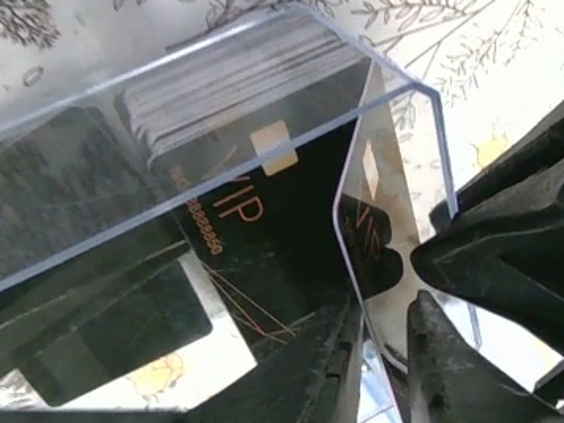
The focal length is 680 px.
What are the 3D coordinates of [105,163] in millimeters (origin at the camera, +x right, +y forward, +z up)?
(-38, 158, 11)

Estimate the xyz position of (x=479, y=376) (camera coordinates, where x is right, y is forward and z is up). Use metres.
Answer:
(0.027, 0.090, -0.023)

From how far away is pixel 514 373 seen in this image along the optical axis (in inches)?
12.34

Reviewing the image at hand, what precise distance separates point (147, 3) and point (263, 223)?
0.06 meters

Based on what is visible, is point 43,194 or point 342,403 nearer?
point 342,403

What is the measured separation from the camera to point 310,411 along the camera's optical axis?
0.264ft

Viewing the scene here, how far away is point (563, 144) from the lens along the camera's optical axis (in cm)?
13.0

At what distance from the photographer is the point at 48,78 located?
173 millimetres

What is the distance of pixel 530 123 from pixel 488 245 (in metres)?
0.12

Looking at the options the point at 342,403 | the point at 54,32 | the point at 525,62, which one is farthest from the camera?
the point at 525,62

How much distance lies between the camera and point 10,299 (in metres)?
0.20

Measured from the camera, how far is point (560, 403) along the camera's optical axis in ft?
1.16

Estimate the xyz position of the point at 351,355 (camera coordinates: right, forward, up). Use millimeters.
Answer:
(11, 108, -23)

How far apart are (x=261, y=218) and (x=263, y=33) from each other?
50 mm

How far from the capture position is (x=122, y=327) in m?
0.22

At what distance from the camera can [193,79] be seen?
16.9 centimetres

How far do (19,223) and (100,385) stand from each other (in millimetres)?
88

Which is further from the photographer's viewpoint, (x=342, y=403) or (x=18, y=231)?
(x=18, y=231)

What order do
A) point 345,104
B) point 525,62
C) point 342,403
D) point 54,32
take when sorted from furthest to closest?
point 525,62, point 54,32, point 345,104, point 342,403

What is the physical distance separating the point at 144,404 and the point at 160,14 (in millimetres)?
134

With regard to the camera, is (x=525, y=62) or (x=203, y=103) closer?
(x=203, y=103)

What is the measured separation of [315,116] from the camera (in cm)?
14.3

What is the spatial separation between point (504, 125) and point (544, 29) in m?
0.04
